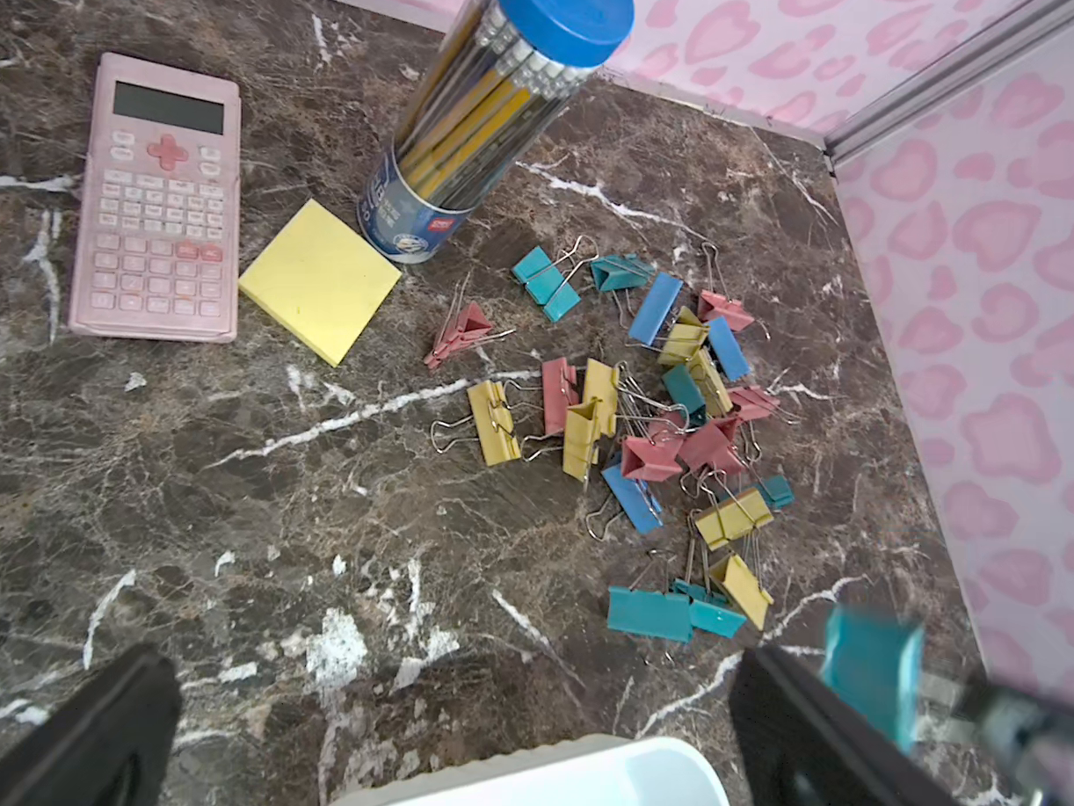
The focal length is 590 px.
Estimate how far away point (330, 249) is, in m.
0.384
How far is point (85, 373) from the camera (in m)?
0.309
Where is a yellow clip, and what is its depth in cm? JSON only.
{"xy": [494, 420], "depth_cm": 37.4}
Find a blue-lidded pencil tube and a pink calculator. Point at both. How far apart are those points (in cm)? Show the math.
Blue-lidded pencil tube: pixel (540, 25), depth: about 24.0 cm
Pink calculator: pixel (160, 193), depth: about 33.7 cm
Offset across the image: about 20.7 cm
Depth offset = 33.7 - 24.0 = 9.7 cm
Total distance = sqrt(offset across the image^2 + depth offset^2) = sqrt(20.7^2 + 9.7^2) = 22.9 cm
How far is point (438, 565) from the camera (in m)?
0.362
